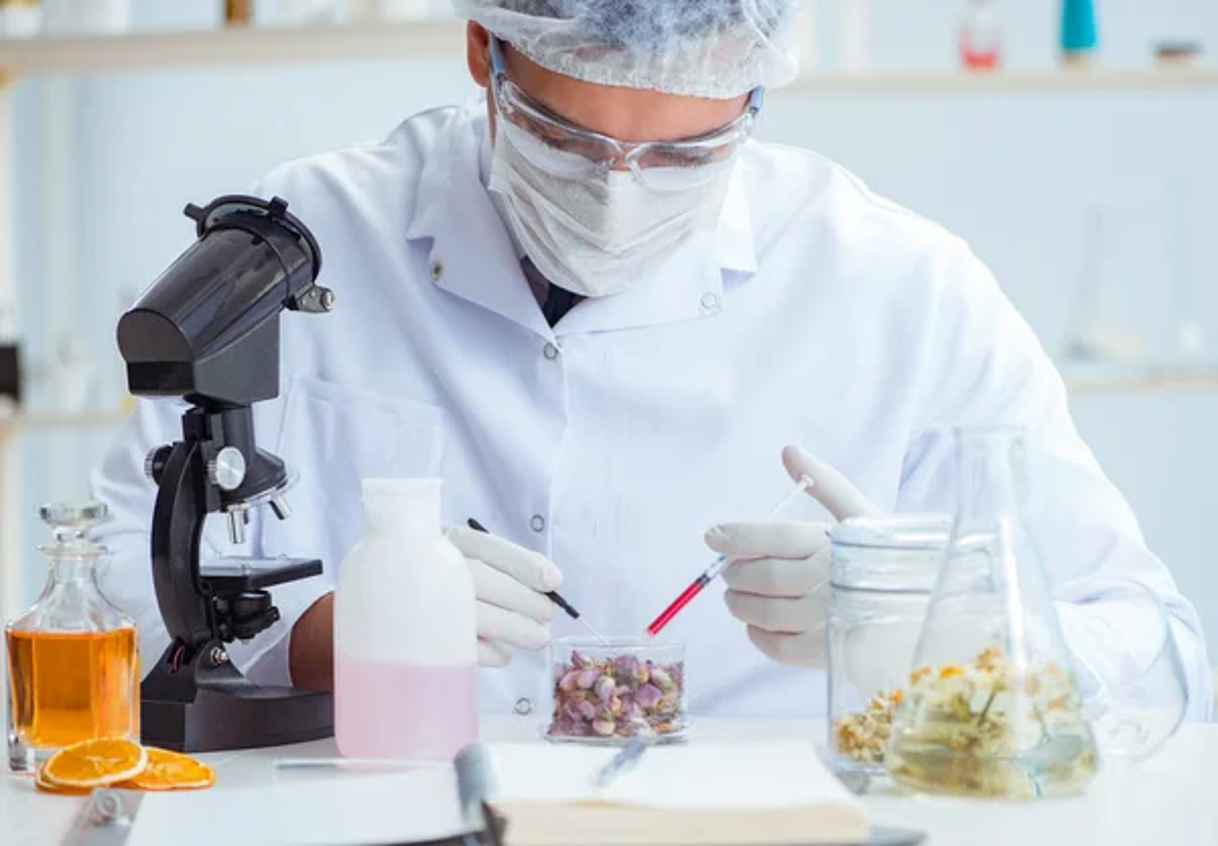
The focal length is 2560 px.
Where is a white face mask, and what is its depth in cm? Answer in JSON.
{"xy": [599, 212], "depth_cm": 154.3}
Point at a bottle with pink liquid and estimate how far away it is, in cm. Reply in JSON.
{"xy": [404, 631], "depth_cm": 125.2}
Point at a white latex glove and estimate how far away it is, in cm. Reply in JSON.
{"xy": [786, 567], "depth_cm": 138.6}
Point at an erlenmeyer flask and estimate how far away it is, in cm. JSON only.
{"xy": [993, 652], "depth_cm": 116.5}
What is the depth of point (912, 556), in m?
1.24
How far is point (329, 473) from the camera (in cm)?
168.2
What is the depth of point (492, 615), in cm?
137.2
